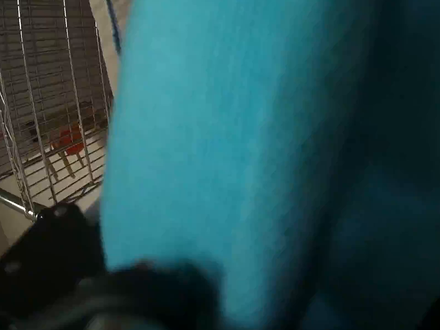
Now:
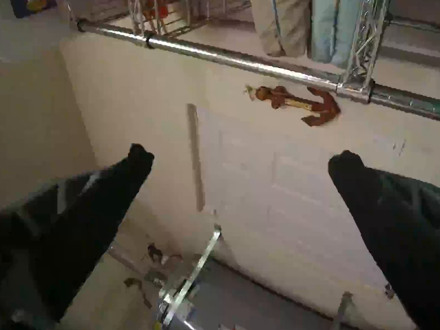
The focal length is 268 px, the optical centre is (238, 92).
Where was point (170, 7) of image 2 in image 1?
[89, 138]
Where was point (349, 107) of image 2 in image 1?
hidden
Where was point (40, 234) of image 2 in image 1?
on the gripper
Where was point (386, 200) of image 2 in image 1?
on the gripper
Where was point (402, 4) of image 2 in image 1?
hidden
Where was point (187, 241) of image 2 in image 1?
out of view
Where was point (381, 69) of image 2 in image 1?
hidden
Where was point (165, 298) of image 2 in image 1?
out of view
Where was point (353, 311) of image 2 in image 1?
out of view
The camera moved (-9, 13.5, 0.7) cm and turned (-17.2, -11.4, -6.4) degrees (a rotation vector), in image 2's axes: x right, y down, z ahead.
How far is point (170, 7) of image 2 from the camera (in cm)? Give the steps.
In image 1: (89, 138)
Lens distortion: too large to triangulate
Estimated depth ~ 96.2 cm
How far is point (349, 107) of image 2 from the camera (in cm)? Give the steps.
In image 1: hidden, so can't triangulate
Estimated depth ~ 88.5 cm
